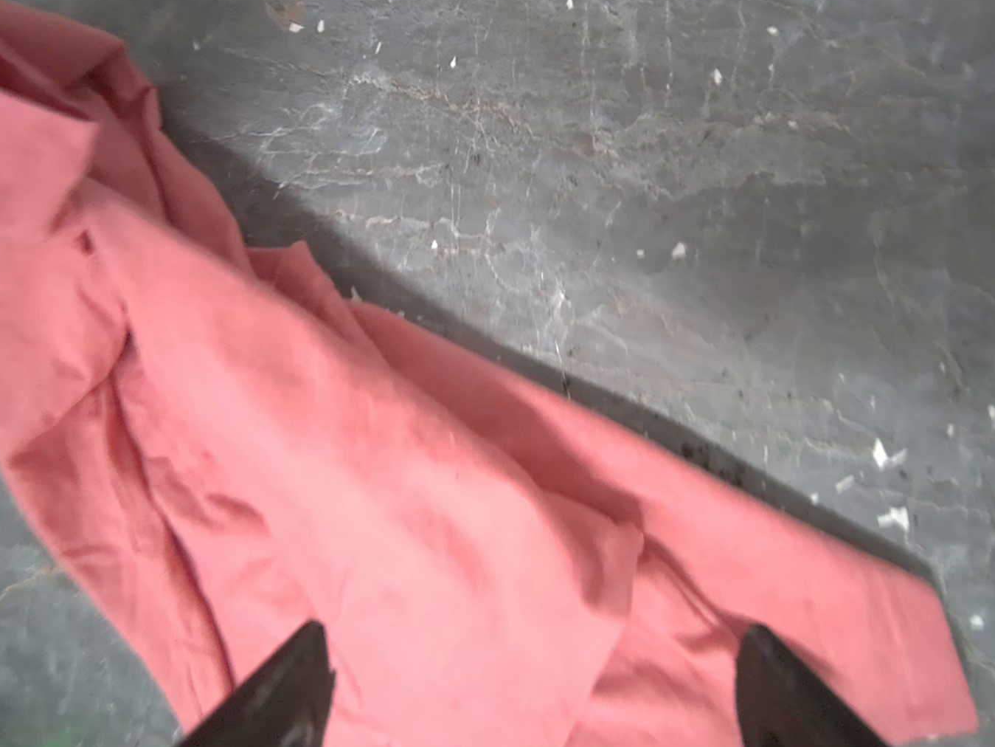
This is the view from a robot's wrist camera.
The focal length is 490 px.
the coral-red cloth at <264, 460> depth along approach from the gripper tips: 0.100 m
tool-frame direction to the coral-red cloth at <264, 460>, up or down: down
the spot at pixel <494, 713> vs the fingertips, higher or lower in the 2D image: lower
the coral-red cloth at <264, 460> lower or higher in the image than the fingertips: higher
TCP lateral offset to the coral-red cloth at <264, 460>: 0.106 m to the left
